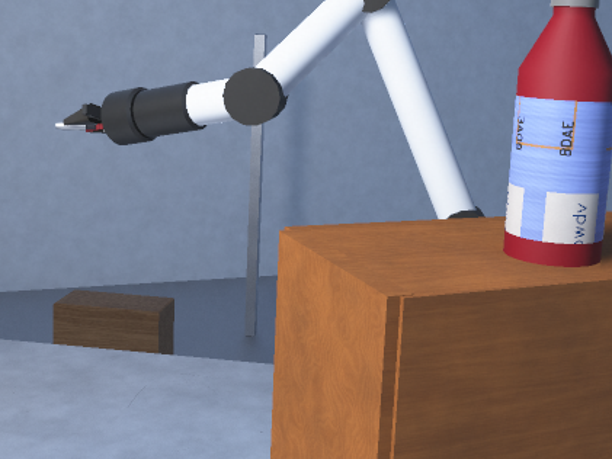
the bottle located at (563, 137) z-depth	20.4 in
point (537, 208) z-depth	21.0 in
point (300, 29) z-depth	33.3 in
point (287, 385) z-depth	23.6 in
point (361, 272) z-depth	19.7 in
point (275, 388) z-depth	24.4 in
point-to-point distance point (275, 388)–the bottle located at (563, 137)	10.6 in
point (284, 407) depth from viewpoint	23.9 in
